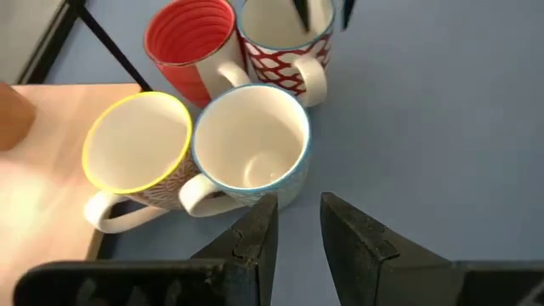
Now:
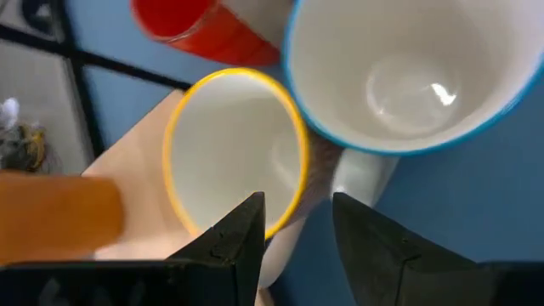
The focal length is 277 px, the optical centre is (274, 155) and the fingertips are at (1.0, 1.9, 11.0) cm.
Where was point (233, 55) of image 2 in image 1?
[187, 92]
